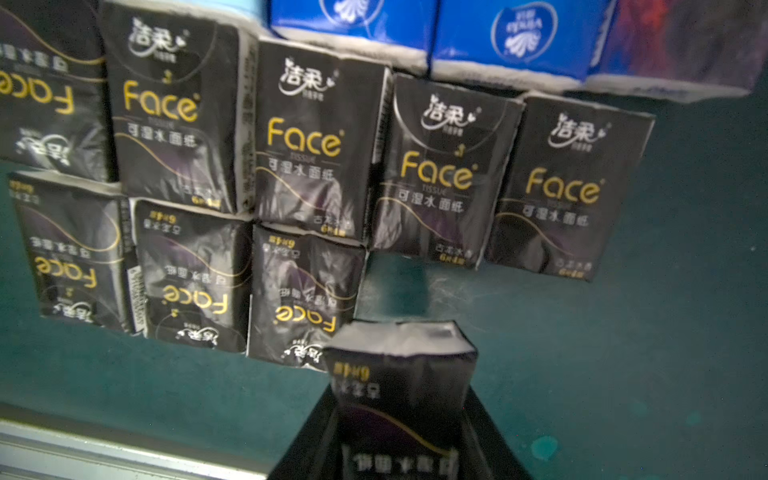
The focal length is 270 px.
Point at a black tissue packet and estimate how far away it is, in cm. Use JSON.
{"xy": [193, 244], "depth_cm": 11.1}
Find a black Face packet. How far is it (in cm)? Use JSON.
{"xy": [324, 92], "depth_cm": 9.4}
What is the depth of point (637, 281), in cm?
13.6
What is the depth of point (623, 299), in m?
0.138
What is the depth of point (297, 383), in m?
0.158
